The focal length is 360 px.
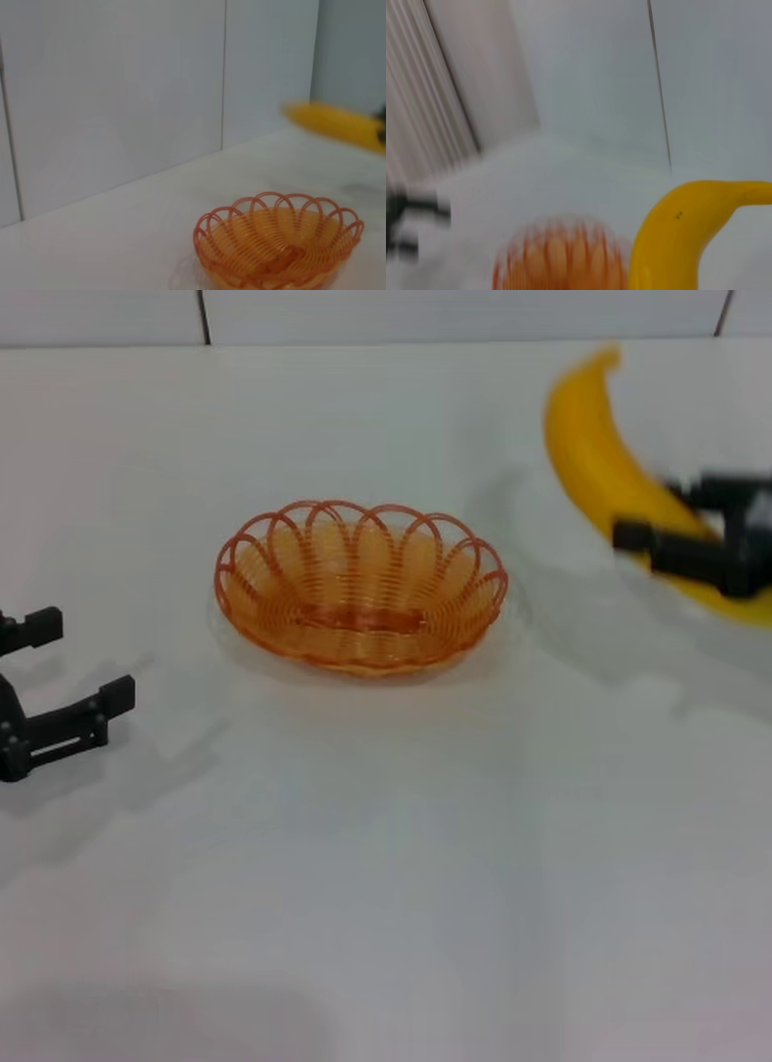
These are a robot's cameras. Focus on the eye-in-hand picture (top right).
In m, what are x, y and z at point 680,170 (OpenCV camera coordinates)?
(0.151, 0.038, 0.565)

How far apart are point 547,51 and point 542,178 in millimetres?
262

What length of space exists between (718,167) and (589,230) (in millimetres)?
199

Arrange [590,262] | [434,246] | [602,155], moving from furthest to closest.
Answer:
[602,155]
[434,246]
[590,262]

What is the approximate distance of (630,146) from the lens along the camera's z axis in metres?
0.636

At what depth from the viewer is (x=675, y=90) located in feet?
1.696

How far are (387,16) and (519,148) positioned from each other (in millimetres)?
1257

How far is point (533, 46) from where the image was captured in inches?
30.70

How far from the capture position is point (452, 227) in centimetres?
57.3

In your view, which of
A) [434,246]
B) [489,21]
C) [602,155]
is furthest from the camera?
[489,21]

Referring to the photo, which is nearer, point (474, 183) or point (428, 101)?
point (474, 183)

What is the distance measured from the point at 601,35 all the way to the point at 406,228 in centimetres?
44.8

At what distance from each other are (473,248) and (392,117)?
1.444 metres

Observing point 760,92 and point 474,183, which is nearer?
point 760,92

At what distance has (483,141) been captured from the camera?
1901 mm

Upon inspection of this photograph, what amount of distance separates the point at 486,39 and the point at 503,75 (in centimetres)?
15.0

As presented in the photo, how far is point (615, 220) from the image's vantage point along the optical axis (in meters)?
0.495

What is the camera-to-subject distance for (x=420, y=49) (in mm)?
1790

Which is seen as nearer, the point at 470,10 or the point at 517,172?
the point at 517,172

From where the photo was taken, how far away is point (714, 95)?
47.0 cm

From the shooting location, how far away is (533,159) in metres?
0.761

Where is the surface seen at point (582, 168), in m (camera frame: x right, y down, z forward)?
(0.000, 0.042, 0.663)

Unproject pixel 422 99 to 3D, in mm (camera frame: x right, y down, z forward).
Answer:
(-795, -230, 1825)
